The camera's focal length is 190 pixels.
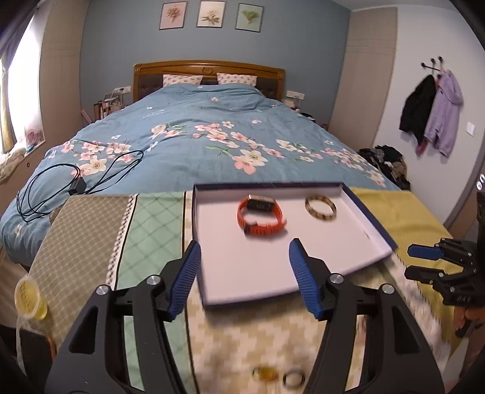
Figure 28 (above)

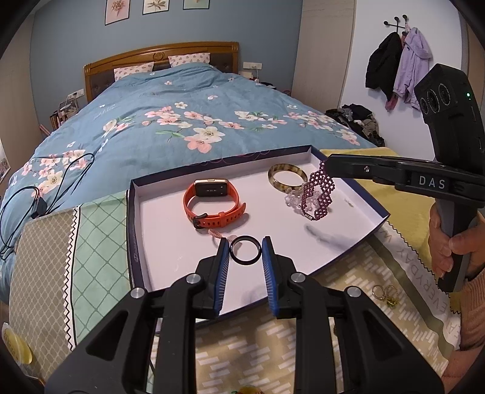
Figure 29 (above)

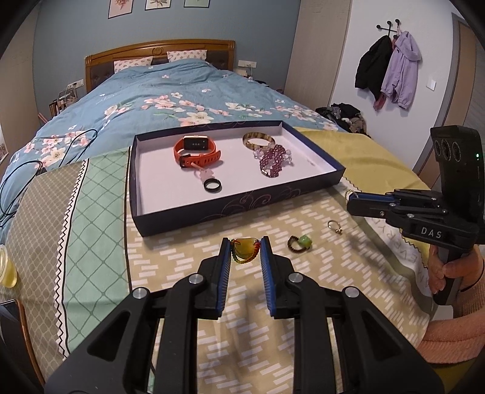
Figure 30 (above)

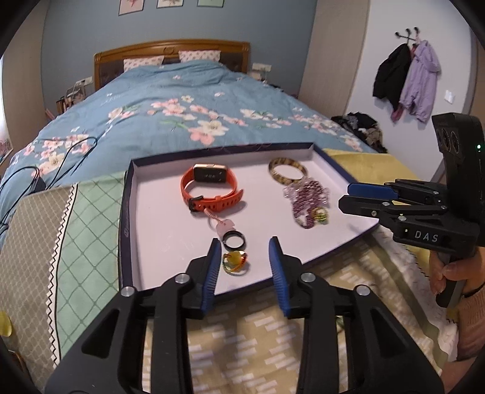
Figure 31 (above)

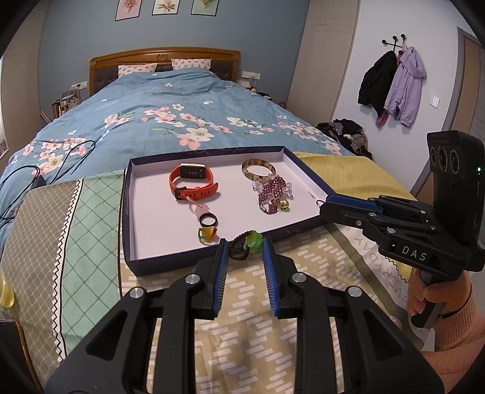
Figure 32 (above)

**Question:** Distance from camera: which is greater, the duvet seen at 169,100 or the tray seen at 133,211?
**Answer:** duvet

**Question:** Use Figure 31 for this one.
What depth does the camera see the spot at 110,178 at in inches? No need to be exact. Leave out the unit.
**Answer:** 8

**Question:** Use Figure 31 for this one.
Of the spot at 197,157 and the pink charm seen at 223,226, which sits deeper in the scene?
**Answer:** spot at 197,157

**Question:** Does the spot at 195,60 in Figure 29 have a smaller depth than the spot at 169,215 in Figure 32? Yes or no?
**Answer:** No

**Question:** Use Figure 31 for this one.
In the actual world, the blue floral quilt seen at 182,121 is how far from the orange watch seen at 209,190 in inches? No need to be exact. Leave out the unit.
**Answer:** 14

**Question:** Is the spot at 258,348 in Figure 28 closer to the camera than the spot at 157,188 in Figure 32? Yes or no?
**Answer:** Yes

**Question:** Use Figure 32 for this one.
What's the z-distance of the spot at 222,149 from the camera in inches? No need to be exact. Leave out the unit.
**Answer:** 13

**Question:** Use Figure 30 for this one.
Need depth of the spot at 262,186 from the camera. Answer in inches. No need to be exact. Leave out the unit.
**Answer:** 10

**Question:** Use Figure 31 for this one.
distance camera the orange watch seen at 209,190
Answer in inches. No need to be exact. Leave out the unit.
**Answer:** 9

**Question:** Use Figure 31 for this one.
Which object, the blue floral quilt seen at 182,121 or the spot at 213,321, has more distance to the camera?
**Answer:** blue floral quilt seen at 182,121

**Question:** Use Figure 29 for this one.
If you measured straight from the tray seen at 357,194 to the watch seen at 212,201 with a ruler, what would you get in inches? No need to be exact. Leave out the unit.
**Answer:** 8

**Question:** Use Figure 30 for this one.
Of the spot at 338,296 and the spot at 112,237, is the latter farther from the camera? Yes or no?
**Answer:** Yes

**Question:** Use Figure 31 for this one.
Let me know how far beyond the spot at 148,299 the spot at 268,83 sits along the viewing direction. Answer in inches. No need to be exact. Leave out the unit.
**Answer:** 82

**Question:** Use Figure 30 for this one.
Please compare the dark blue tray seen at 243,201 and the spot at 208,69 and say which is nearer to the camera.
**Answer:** dark blue tray seen at 243,201

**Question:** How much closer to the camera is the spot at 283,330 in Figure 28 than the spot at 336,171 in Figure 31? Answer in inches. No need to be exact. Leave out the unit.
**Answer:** 5

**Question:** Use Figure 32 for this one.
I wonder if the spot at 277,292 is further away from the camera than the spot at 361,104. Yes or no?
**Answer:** No

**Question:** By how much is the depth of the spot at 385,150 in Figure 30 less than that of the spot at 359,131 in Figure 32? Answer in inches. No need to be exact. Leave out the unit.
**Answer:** 39

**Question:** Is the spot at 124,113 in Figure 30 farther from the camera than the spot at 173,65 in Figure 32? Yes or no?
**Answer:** No

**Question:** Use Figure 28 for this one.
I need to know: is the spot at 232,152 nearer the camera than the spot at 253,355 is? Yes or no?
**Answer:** No

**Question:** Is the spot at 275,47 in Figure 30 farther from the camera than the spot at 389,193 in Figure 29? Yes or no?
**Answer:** Yes

